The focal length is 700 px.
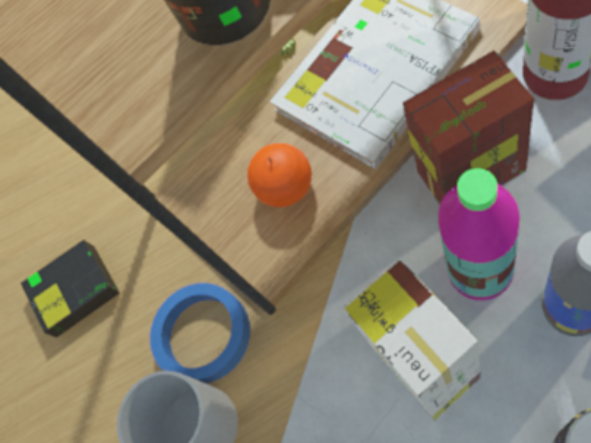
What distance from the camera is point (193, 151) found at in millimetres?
863

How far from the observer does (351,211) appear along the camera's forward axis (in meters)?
0.763

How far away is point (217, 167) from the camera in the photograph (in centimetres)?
82.5

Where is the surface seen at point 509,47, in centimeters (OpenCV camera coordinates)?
(25.4, -20.6, 80.3)

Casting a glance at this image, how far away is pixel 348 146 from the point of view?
77.0cm

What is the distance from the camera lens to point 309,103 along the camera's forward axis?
803 mm

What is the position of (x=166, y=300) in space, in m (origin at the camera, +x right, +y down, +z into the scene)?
(-0.136, 0.083, 0.774)

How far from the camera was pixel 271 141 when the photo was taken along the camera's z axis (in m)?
0.820

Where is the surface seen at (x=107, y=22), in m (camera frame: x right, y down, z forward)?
(-0.134, -0.143, 0.515)

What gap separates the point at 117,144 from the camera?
0.473 meters

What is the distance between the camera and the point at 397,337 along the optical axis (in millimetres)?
540

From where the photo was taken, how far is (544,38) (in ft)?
2.212
